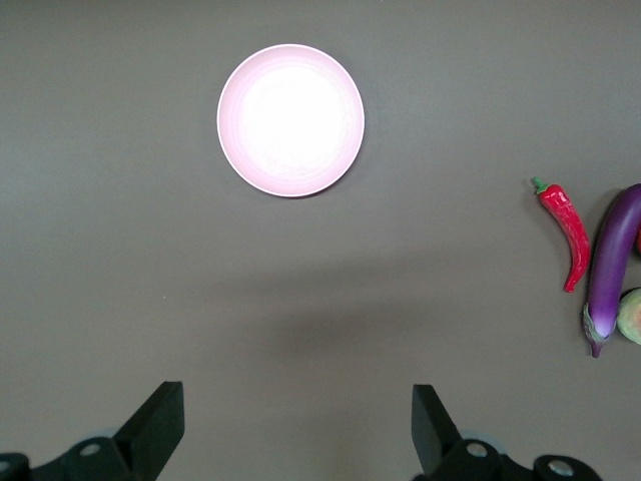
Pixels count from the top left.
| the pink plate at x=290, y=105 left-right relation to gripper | left |
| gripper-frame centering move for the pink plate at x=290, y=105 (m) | left by 0.03, up by 0.22 |
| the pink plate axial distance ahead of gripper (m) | 0.38 |
